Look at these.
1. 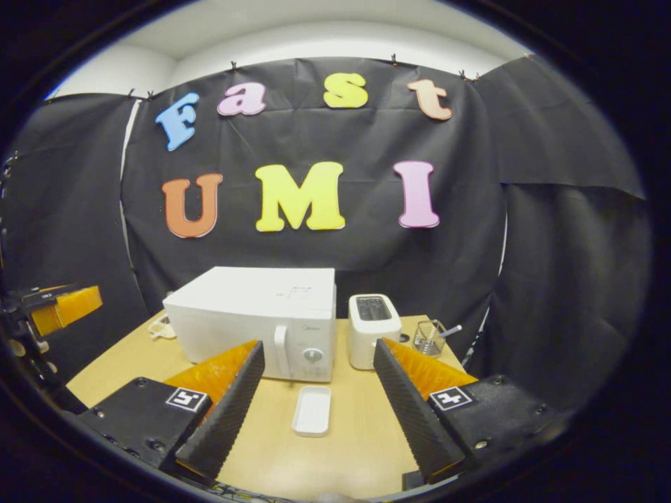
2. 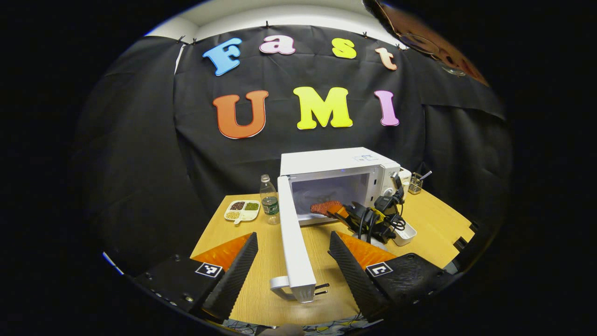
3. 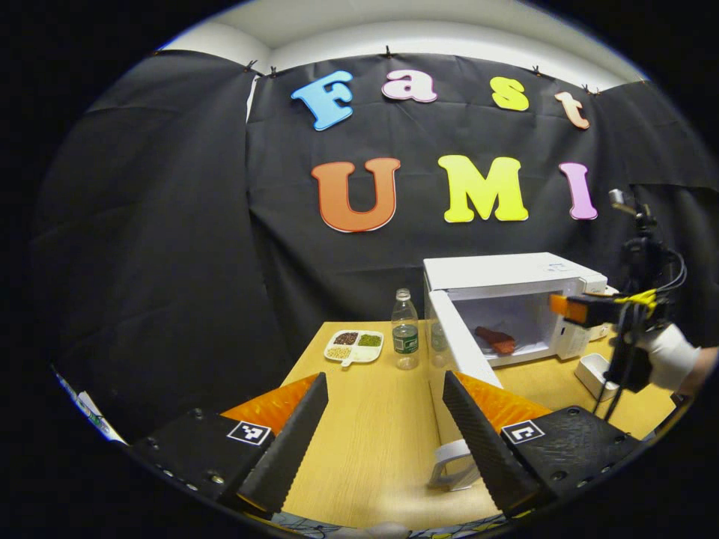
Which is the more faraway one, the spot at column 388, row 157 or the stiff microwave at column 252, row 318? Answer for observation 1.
the spot at column 388, row 157
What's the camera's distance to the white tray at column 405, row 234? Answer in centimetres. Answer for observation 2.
38.5 centimetres
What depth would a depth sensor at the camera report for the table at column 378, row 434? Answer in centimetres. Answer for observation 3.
32.7 centimetres
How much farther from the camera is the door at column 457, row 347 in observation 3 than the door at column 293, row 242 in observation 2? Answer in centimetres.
4.2 centimetres
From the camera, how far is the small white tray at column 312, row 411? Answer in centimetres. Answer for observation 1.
37.8 centimetres
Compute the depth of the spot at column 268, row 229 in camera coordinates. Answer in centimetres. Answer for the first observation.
89.6 centimetres
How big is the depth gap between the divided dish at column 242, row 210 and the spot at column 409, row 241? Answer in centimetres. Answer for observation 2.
25.9 centimetres
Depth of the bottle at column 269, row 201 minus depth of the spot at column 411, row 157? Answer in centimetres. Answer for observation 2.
-42.2 centimetres
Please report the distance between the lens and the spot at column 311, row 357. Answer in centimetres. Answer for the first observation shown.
44.8 centimetres
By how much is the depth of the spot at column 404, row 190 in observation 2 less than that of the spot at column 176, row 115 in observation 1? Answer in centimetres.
17.8 centimetres
